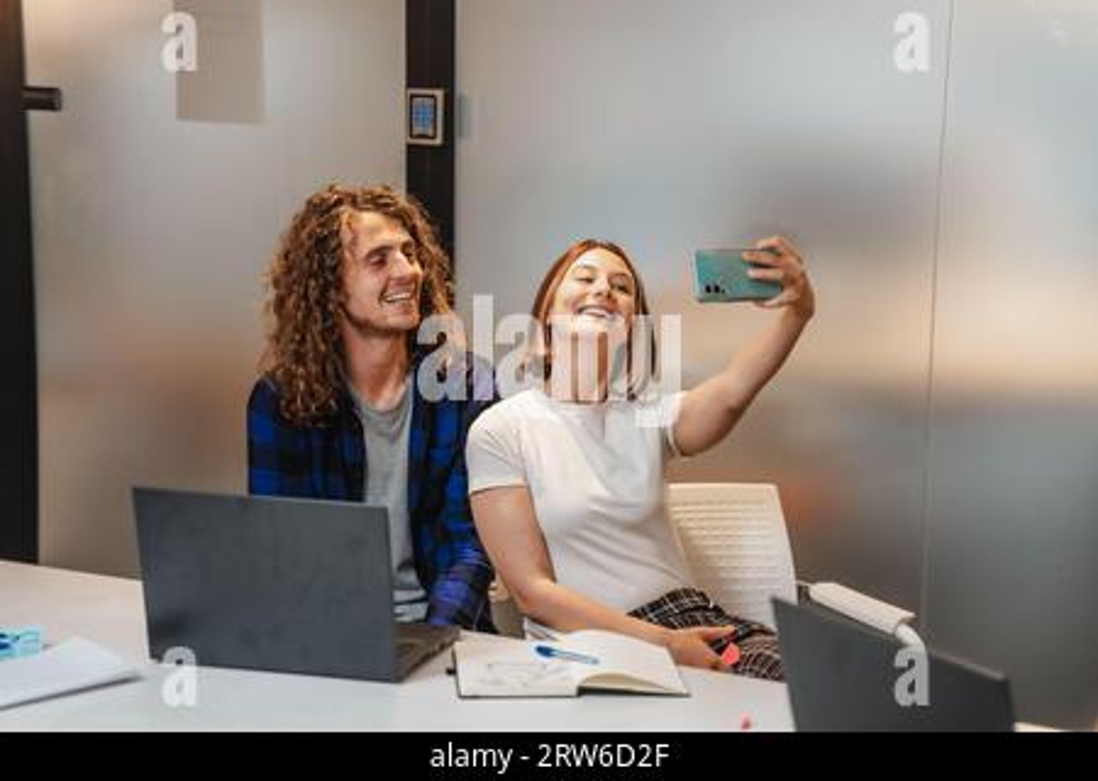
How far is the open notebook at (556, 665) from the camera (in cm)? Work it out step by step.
Endpoints: (453, 665), (675, 662)
Physical size ≈ 26.7 cm
Size in pixels = sqrt((675 - 453)^2 + (665 - 662)^2) = 222 px
Focal length ≈ 1280 px
Distance from the camera = focal length * physical size / size in pixels = 1280 * 26.7 / 222 = 153.9 cm
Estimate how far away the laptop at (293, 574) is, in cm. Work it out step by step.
Endpoints: (143, 606), (456, 630)
Physical size ≈ 37.4 cm
Size in pixels = sqrt((456 - 143)^2 + (630 - 606)^2) = 314 px
Distance from the camera = focal length * physical size / size in pixels = 1280 * 37.4 / 314 = 152.5 cm
